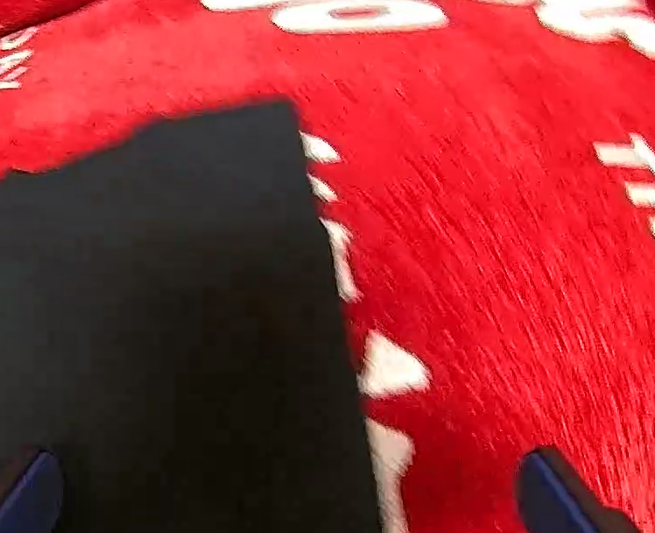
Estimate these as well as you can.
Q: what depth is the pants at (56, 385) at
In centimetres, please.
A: Depth: 12 centimetres.
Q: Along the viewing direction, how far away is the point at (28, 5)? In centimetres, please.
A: 37 centimetres.
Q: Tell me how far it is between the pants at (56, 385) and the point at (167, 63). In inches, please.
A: Looks like 10 inches.
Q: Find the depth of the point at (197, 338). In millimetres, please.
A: The depth is 128 millimetres.
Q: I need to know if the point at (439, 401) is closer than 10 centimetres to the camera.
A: no
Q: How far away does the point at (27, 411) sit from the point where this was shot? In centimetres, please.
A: Approximately 11 centimetres.
